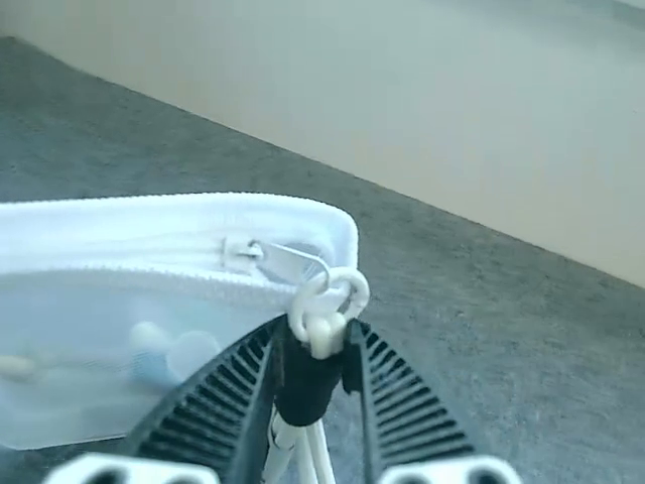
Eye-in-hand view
> What's the camera depth reading for the spot at column 352, row 470?
~27.2 centimetres
> I'd like to know which is nearer the camera: the black toggle at column 308, row 379 or the spot at column 631, row 123.
the black toggle at column 308, row 379
> What depth does the camera see the spot at column 38, row 113 at?
~49.2 centimetres
> How much farther from the viewer is the spot at column 273, row 81 than the spot at column 553, row 383?
~16.7 centimetres
> How far away from the viewer does the spot at column 593, row 134 sit?
~42.4 centimetres
> What's the range from the camera to the spot at column 480, row 227?
~49.8 centimetres
